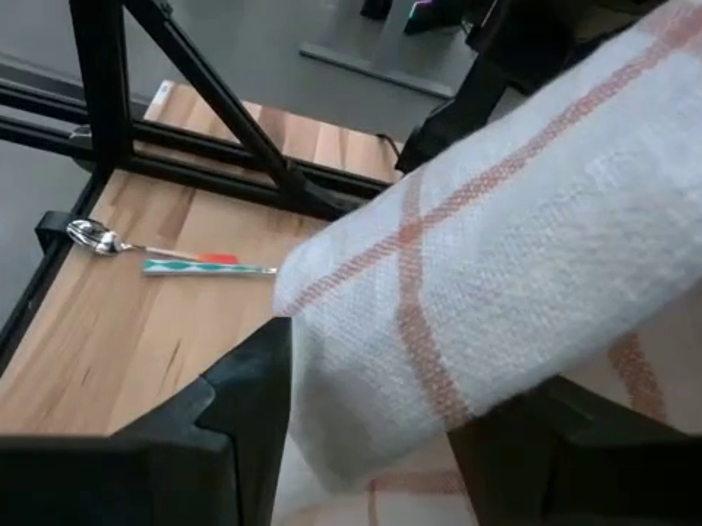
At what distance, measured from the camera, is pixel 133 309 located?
435mm

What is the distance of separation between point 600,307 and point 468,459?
36mm

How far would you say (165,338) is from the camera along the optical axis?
0.429 metres

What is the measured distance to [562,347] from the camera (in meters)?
0.076

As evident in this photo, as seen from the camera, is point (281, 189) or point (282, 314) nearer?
point (282, 314)

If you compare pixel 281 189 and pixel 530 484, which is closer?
pixel 530 484

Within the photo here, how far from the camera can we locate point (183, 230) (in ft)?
1.654

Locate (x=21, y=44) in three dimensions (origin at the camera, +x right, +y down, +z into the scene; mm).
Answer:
(-1081, -718, 1436)

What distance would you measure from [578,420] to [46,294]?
1.537ft

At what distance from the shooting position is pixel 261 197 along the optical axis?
0.551 metres

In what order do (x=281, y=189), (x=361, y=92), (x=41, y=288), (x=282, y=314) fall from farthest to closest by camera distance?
(x=361, y=92) → (x=281, y=189) → (x=41, y=288) → (x=282, y=314)

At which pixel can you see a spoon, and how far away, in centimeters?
(95,238), 45.2 centimeters

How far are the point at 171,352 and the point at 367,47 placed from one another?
2.162m

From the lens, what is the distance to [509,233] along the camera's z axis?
8.1 centimetres

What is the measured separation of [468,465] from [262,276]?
43.1cm

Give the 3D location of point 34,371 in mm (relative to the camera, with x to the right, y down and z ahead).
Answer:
(-268, 92, 375)

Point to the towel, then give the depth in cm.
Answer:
[505,250], 8.1 cm

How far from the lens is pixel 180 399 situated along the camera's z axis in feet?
0.211

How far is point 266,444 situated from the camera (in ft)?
0.272
